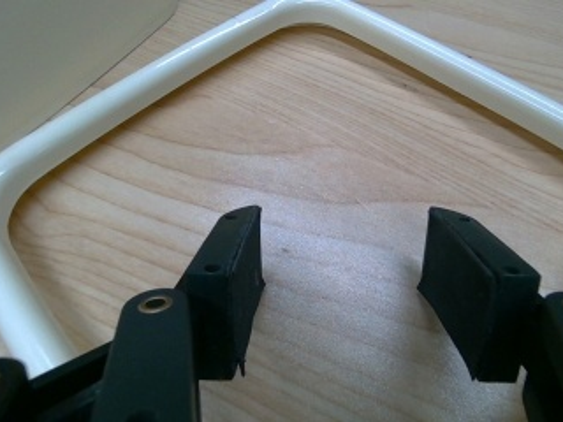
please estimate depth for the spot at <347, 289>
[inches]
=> I'd say 4.2in.
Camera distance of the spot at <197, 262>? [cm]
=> The spot at <197, 262> sits about 7.1cm away.
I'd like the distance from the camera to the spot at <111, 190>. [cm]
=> About 13.0cm from the camera.
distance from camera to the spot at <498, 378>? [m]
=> Roughly 0.069m from the viewpoint.
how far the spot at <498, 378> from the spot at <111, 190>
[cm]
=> ~12.1cm
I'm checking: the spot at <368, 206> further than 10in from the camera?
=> No
